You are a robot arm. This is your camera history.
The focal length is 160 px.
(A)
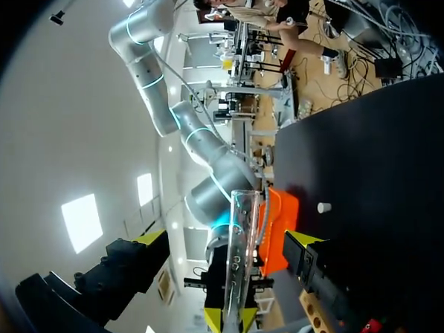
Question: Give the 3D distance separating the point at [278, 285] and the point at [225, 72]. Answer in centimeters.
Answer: approximately 599 centimetres

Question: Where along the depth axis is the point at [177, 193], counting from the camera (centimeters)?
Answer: approximately 511 centimetres

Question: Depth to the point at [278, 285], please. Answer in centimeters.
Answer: approximately 47 centimetres

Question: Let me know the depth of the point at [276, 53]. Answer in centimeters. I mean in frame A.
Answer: approximately 237 centimetres

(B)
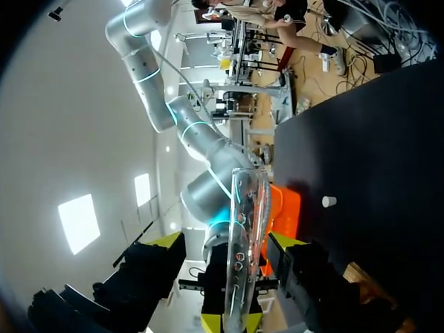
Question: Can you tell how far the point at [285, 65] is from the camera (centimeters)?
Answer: approximately 195 centimetres

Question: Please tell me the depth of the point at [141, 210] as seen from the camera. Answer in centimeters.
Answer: approximately 282 centimetres

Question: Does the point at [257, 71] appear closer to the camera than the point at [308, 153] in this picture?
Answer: nope

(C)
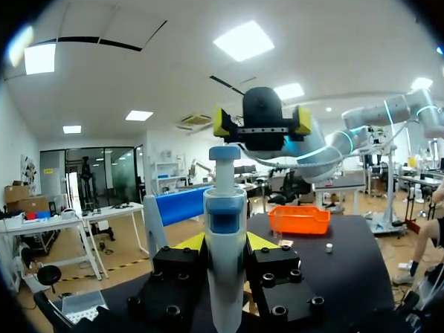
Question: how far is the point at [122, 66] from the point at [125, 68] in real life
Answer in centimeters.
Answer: approximately 7 centimetres

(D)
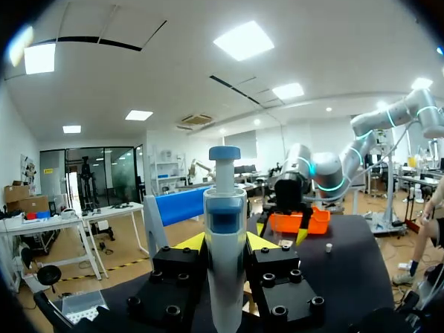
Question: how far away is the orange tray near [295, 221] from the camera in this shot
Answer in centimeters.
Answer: approximately 61 centimetres

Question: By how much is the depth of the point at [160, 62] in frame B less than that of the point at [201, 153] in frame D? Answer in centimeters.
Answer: 298 centimetres

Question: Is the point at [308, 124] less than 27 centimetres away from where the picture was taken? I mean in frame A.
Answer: nope

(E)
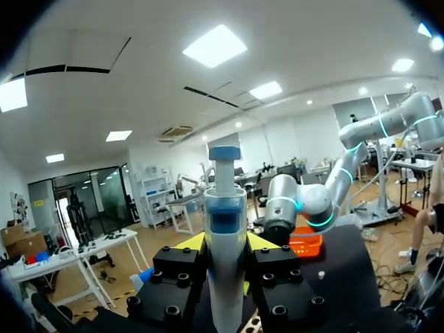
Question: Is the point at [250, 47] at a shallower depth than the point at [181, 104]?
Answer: yep

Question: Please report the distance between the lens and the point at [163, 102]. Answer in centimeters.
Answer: approximately 260 centimetres

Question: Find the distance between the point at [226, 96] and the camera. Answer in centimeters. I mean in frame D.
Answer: approximately 322 centimetres

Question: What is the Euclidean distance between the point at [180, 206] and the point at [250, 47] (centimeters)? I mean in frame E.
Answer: approximately 435 centimetres

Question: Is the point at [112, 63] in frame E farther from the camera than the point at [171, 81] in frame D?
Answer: nope

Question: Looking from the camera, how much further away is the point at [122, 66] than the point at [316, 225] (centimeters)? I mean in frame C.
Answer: approximately 106 centimetres

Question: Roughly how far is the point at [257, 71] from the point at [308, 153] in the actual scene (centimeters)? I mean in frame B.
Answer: approximately 419 centimetres

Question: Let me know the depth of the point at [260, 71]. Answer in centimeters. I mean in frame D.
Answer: approximately 228 centimetres

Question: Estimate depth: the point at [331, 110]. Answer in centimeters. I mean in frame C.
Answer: approximately 359 centimetres

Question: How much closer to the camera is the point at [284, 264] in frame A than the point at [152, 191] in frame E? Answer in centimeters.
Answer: 404 centimetres

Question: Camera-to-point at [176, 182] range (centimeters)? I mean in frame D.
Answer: approximately 504 centimetres

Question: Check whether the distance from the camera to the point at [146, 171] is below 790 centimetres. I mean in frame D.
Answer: yep

